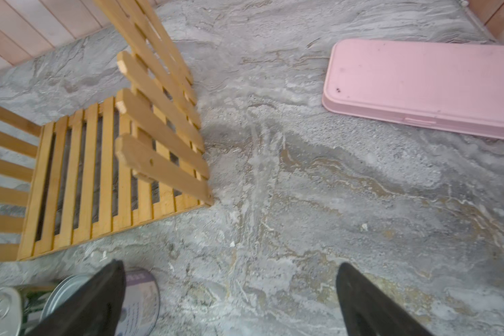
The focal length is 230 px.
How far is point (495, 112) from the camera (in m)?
0.215
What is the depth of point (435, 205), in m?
0.226
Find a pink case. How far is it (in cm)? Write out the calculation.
Pixel: (491, 91)
Endpoints: (443, 129), (448, 43)
Span in the image = √((448 − 443)² + (129 − 43)²) = 86 px
Actual span ≈ 9.0 cm
Depth = focal length × actual span / span in the image = 230 × 9.0 / 86 = 24.1 cm
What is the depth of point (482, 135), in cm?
23.0
